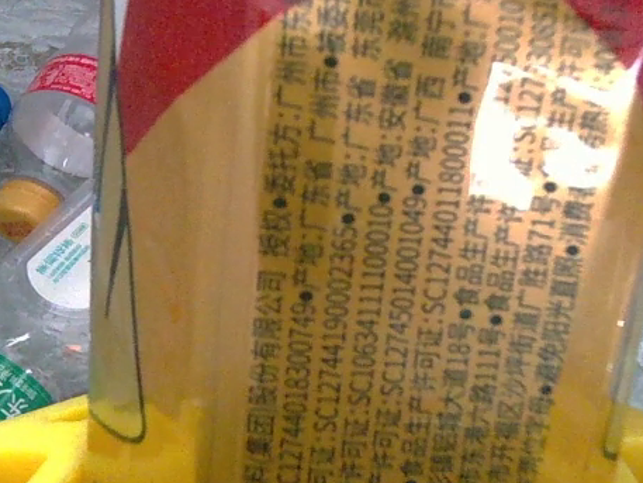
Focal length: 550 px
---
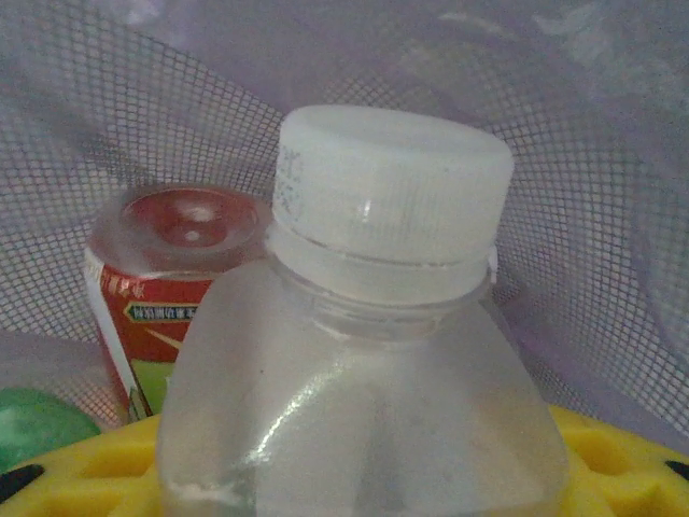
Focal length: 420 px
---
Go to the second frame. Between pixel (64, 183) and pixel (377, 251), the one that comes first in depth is pixel (377, 251).
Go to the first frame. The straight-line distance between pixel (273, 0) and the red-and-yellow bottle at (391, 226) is 0.023 m.
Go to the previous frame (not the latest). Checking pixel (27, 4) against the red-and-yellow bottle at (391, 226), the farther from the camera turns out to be pixel (27, 4).
